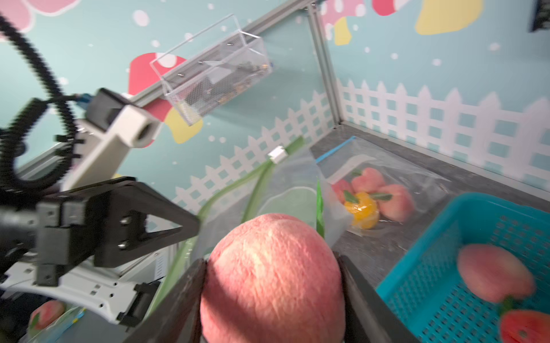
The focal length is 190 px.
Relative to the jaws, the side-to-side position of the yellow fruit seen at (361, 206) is 19.2 centimeters right.
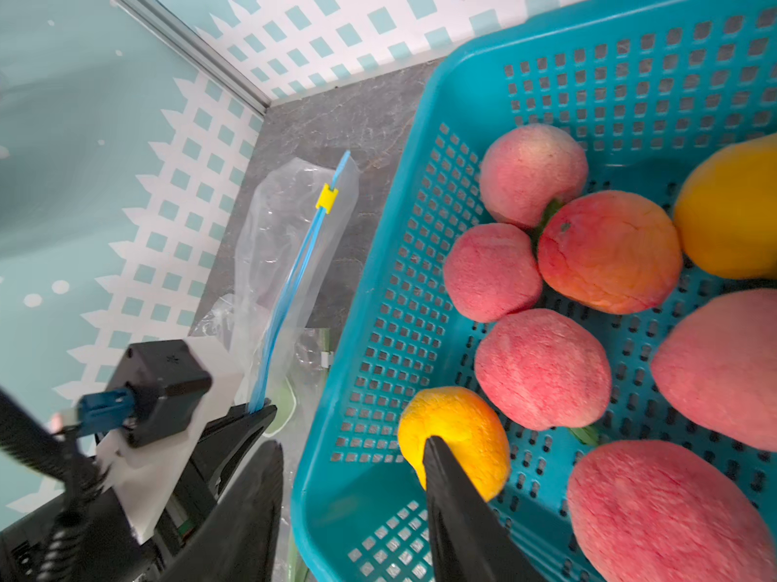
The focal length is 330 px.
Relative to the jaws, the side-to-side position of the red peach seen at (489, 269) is 9.3 centimeters right.
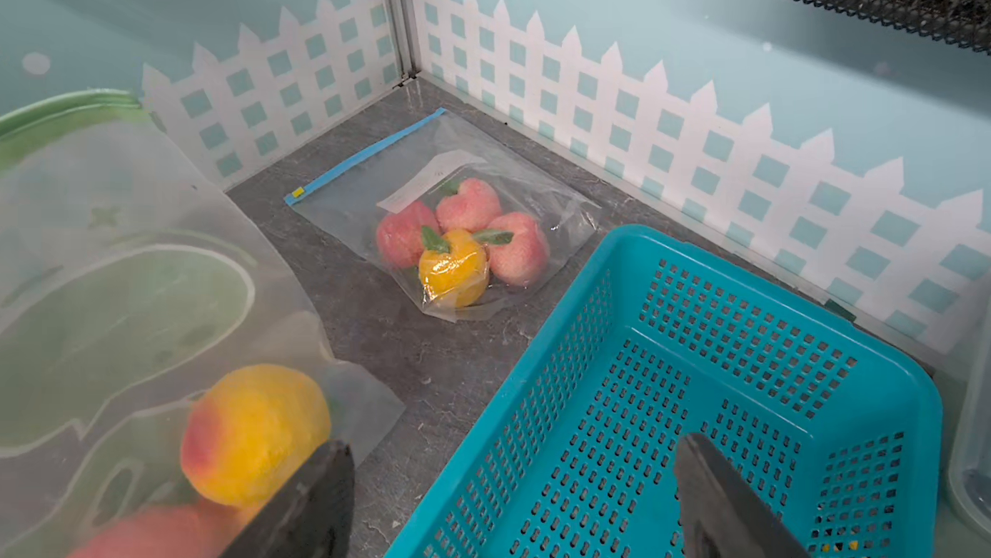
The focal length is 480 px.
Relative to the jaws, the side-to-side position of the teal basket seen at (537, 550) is 1.9 centimeters right.
